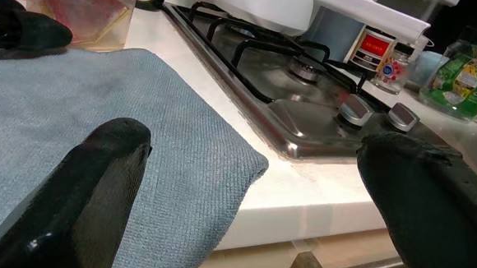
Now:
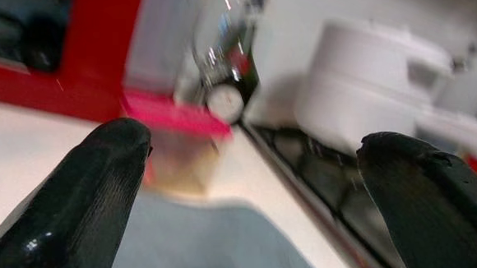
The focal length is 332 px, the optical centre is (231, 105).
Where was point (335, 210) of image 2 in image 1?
[231, 67]
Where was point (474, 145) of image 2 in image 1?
[356, 15]
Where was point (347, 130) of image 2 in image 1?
[253, 4]
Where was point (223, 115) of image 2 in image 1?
out of view
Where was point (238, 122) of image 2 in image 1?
[159, 3]
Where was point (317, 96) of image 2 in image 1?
out of view
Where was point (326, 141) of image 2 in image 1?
[237, 17]
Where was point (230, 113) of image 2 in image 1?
out of view
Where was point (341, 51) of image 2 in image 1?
out of view
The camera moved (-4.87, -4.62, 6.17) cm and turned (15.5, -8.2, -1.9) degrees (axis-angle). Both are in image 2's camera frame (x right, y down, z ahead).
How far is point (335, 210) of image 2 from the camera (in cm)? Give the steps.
Match in image 1: (231, 67)
Lens distortion: small
Corrected for the turn = (231, 67) rotated by (-15.5, 8.2, 1.9) degrees = (279, 158)
Shift in x = 279 - 335 = -56 px
Pixels from centre = 279 - 231 = 48 px
Depth = (focal length · move right - pixels from centre · move ahead) / shift = (332 · (-4.87) - 48 · 6.17) / (-56) = (-1616.84 - 296.16) / (-56) = -1913 / (-56) = 34.2 cm
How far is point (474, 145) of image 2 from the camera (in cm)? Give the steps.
Match in image 1: (356, 15)
Lens distortion: small
Corrected for the turn = (356, 15) rotated by (-15.5, 8.2, 1.9) degrees = (410, 109)
Shift in x = 410 - 474 = -64 px
Pixels from centre = 410 - 231 = 179 px
Depth = (focal length · move right - pixels from centre · move ahead) / shift = (332 · (-4.87) - 179 · 6.17) / (-64) = (-1616.84 - 1104.43) / (-64) = -2721.27 / (-64) = 42.5 cm
